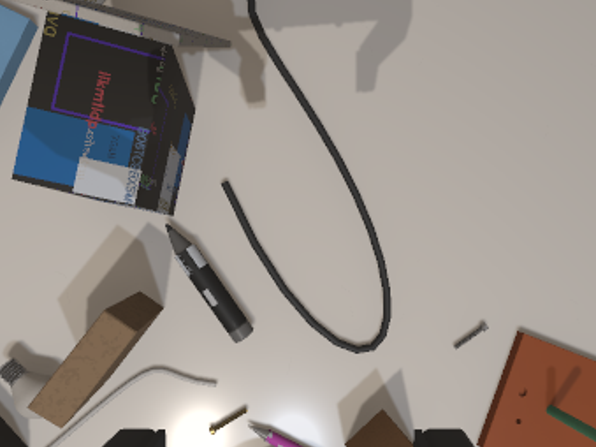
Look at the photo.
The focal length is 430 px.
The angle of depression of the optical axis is 83 deg.
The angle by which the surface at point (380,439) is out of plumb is 0 deg.
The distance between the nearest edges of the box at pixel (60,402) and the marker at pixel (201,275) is 1.1 inches.
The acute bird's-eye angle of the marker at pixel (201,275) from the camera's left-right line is 57 deg.
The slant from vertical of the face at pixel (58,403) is 90 deg.
